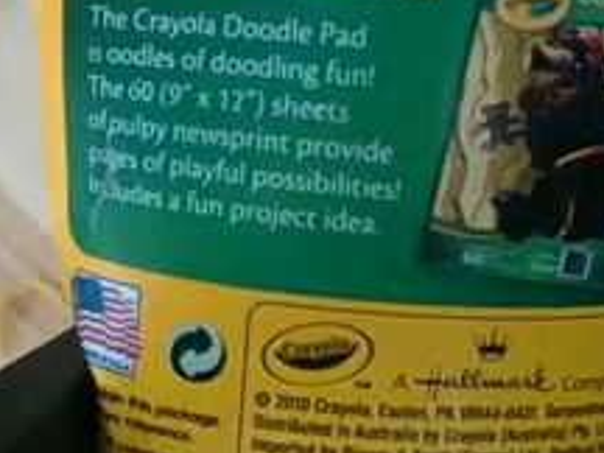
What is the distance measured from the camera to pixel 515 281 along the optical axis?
8.0 centimetres

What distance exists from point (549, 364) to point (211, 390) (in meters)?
0.03

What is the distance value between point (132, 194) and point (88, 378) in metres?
0.02

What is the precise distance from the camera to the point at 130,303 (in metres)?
0.08

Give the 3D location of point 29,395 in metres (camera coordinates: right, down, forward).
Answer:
(-0.025, 0.015, 0.082)

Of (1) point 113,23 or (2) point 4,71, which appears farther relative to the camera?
(2) point 4,71

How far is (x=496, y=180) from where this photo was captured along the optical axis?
0.08 m

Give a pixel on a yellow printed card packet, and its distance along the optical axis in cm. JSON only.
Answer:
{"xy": [381, 230], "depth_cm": 7.8}

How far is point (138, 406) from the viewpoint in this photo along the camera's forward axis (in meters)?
0.09

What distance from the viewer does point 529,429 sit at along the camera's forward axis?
0.09 m

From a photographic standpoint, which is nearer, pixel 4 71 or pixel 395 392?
pixel 395 392

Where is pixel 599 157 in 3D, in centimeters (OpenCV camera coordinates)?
(2.5, -0.6, 7.8)

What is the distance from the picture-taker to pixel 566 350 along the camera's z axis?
0.08 meters

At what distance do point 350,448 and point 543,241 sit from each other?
25mm

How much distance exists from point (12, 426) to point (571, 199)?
0.05 m

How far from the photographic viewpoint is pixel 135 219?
81 mm

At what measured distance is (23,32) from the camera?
272 mm
